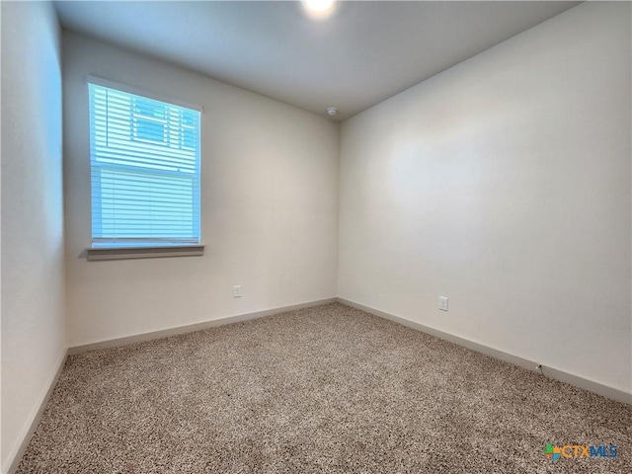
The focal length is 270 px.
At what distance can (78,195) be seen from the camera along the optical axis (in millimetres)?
2082

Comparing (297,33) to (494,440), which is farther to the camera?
(297,33)

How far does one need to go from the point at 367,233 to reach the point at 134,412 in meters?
2.63

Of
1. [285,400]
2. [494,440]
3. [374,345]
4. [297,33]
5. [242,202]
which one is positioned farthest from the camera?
[242,202]

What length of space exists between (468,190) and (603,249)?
0.94 meters

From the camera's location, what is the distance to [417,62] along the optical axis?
7.69ft

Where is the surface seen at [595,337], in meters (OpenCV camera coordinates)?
(1.77, 0.63, 1.69)

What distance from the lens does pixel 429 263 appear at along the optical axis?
2.63 meters

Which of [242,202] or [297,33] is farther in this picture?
[242,202]

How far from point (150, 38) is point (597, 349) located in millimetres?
3807

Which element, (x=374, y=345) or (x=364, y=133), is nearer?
(x=374, y=345)

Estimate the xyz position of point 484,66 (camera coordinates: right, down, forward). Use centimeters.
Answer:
(138, -140, 220)

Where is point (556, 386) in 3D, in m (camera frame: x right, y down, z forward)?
(1.58, 0.98, 1.76)

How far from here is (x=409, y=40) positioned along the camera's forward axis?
6.77 ft

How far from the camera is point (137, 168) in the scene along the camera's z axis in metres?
2.32

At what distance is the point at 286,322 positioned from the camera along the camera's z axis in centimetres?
290

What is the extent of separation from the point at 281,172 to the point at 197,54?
132 cm

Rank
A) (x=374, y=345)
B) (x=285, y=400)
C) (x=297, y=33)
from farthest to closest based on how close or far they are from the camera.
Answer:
(x=374, y=345) → (x=297, y=33) → (x=285, y=400)

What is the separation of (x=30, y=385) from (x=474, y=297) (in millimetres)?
2922

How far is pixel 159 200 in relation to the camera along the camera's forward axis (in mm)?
2428

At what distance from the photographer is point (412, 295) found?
2.79m

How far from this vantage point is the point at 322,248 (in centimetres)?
356

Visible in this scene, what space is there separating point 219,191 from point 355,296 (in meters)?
2.07
